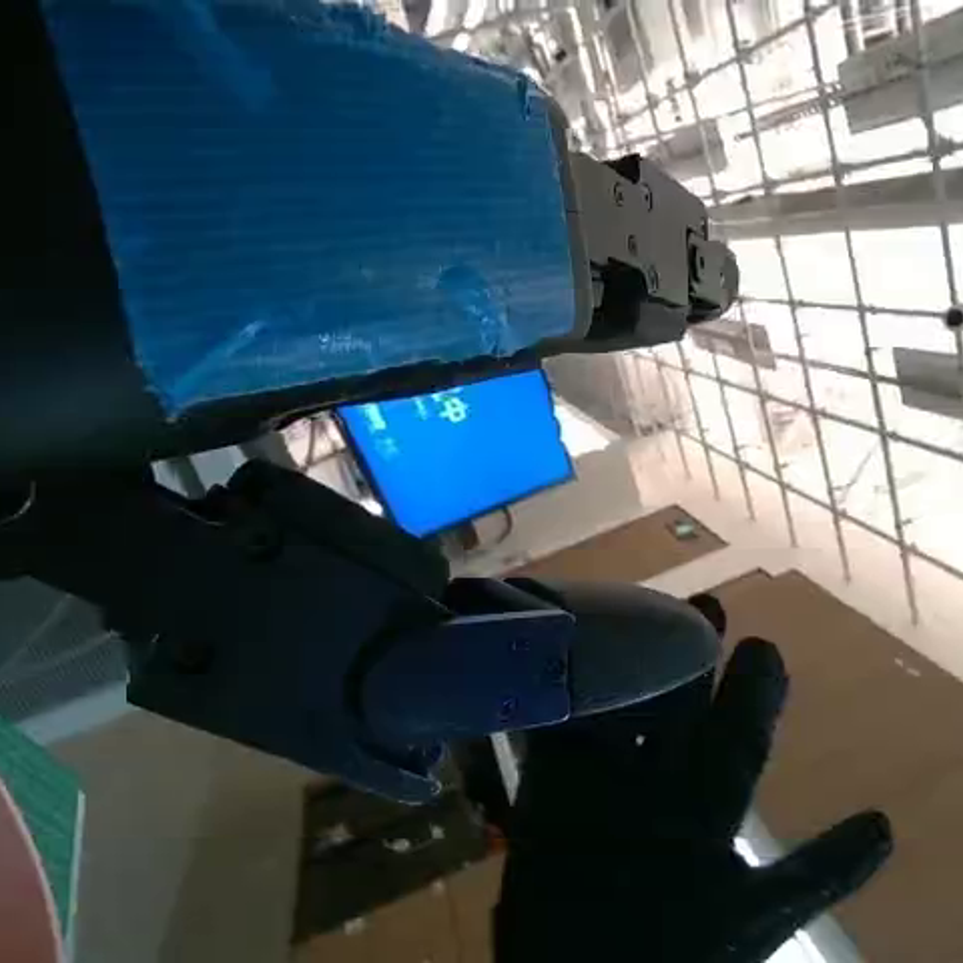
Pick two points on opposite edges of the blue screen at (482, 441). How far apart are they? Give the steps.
True span ≈ 34.1 cm
Opposite edges: (364, 477), (557, 419)
Span in the image = √((557 − 364)² + (477 − 419)²) = 202 px
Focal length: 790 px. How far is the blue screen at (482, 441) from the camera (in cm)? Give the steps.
Distance = focal length × true span / span in the image = 790 × 34.1 / 202 = 133.4 cm
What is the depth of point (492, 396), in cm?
132.9
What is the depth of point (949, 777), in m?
2.34
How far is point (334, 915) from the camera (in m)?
2.32
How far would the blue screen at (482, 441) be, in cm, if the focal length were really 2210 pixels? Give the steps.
Distance = focal length × true span / span in the image = 2210 × 34.1 / 202 = 373.1 cm
